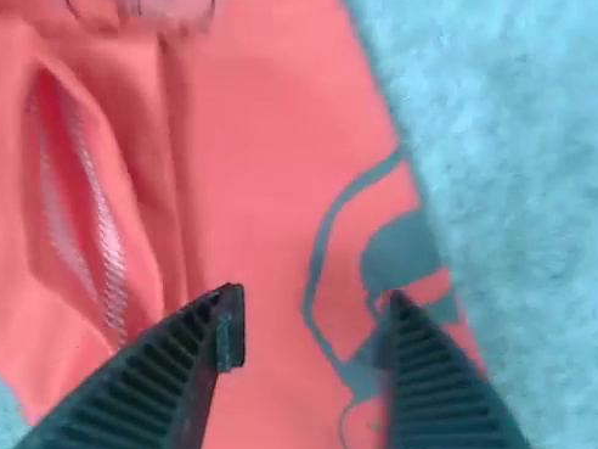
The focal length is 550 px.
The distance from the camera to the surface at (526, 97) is 16 cm.
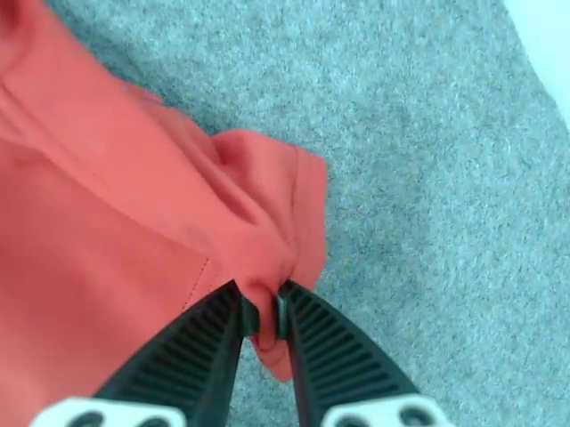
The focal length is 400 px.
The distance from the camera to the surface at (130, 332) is 16 cm.
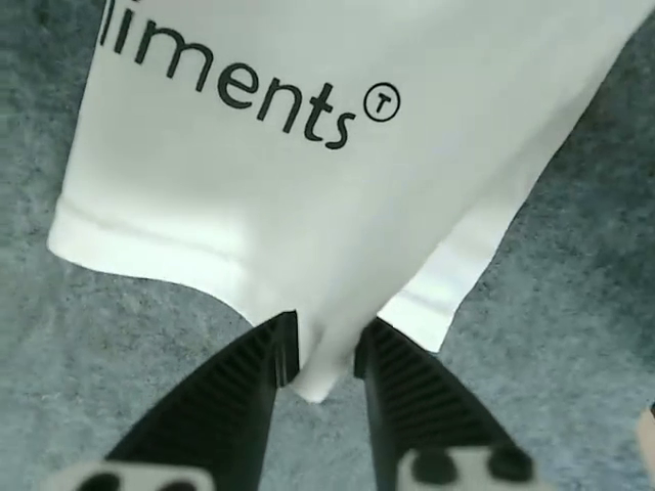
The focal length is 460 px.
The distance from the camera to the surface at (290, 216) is 17 cm.
